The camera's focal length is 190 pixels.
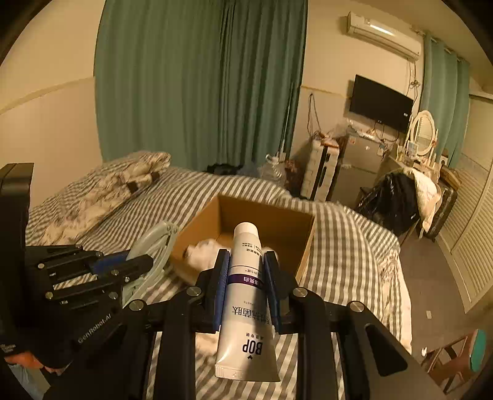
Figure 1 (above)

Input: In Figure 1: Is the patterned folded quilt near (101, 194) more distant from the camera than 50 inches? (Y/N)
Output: N
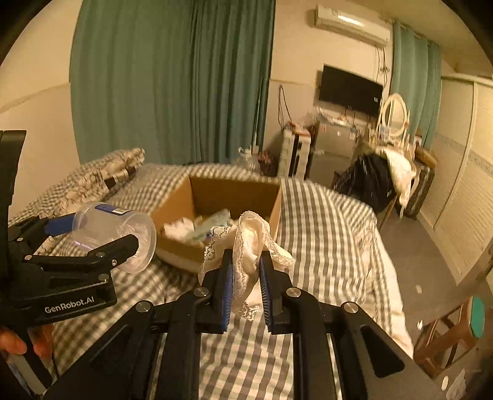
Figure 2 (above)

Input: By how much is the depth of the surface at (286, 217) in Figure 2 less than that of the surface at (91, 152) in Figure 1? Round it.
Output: 12 inches
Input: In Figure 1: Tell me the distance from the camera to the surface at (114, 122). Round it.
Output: 34 inches
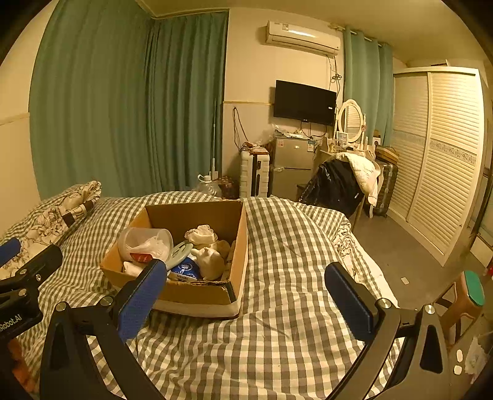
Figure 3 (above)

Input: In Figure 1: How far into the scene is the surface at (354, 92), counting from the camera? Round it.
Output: 57 inches
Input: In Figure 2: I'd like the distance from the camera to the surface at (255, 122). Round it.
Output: 83 inches
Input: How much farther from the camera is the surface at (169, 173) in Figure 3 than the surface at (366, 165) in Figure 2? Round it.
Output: 47 inches
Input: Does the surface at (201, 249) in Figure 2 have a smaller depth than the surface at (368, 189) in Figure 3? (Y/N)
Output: Y
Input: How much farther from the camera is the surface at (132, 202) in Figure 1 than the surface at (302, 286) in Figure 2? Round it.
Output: 12 inches
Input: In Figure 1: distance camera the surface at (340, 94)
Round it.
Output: 62 inches
